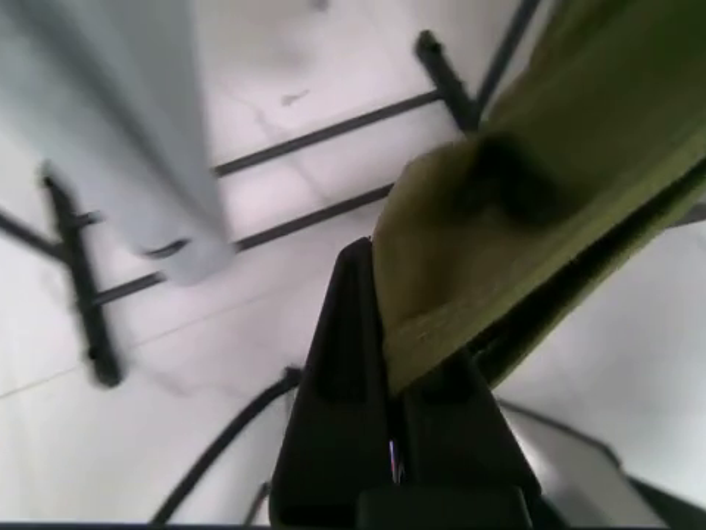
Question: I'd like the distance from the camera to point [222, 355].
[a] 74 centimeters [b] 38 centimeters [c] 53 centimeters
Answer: a

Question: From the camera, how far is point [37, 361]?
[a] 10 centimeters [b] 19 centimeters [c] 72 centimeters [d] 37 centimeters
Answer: c

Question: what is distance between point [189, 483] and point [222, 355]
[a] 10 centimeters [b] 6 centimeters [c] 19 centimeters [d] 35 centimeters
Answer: c

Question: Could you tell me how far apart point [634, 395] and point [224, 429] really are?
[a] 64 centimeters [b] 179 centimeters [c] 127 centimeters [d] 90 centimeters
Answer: a

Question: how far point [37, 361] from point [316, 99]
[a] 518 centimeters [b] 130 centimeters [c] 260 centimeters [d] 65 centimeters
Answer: d

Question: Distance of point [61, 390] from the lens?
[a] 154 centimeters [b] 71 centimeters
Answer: b

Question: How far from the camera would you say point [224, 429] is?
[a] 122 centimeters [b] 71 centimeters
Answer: b

